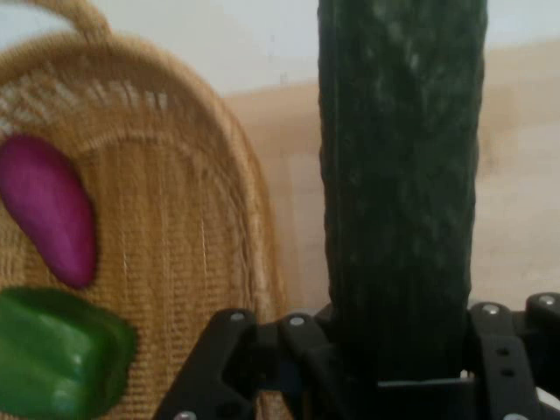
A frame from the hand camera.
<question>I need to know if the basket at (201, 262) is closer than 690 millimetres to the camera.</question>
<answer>yes</answer>
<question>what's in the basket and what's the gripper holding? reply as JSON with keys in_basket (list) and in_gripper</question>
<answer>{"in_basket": ["purple oblong vegetable", "green bell pepper"], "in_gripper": "dark green cucumber"}</answer>
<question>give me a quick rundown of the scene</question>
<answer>A black gripper at the bottom of the view has a long dark green cucumber between its fingers, over a pale wooden surface. To the left is a woven wicker basket with a purple oblong vegetable and a green bell pepper inside.</answer>
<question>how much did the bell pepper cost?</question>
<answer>Can't tell the pepper's price from the photo.</answer>
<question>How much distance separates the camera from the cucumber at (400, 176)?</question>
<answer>113 millimetres</answer>
